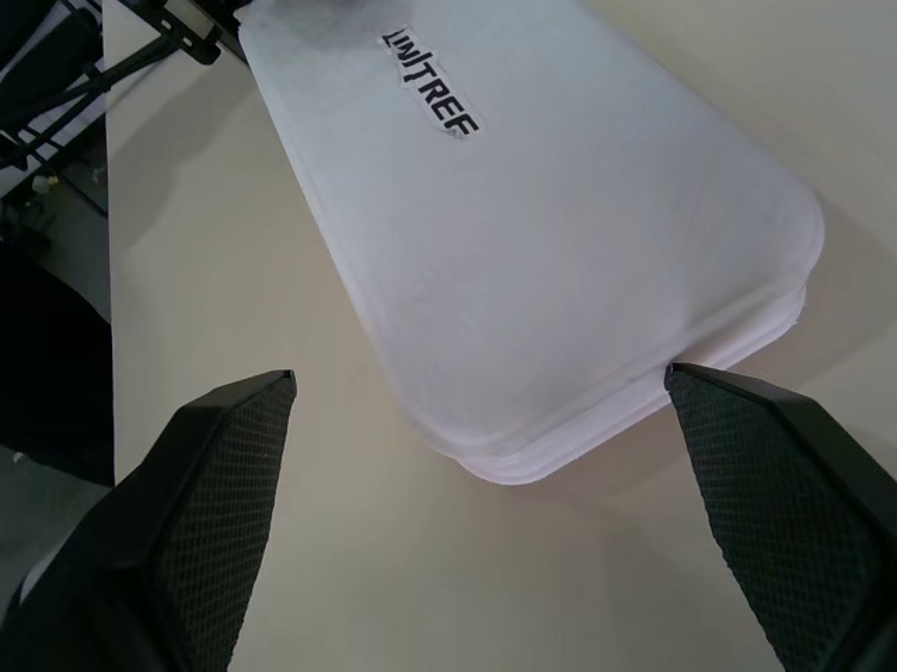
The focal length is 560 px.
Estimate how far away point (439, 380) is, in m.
0.10
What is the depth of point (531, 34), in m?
0.14
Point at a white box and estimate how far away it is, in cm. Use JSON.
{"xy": [561, 210], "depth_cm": 11.0}
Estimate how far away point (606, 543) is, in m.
0.11
